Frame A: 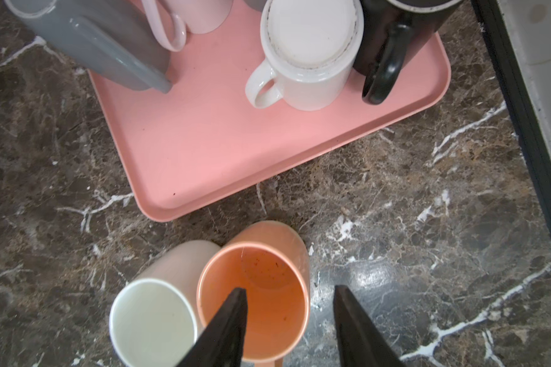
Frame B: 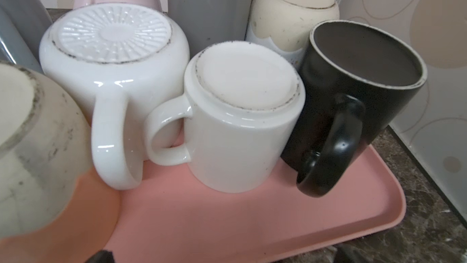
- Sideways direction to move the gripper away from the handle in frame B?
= left
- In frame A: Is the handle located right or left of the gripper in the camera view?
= left
